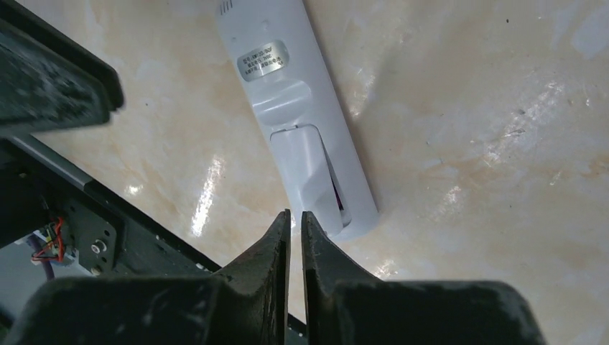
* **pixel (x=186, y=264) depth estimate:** 270 millimetres
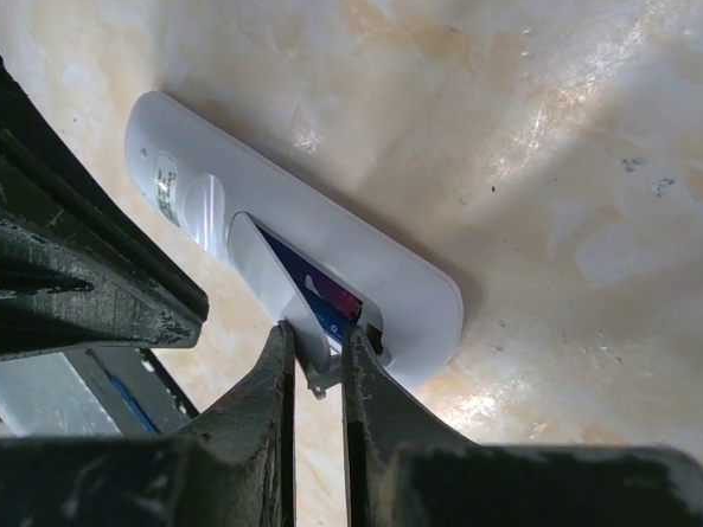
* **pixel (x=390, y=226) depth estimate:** 152 millimetres
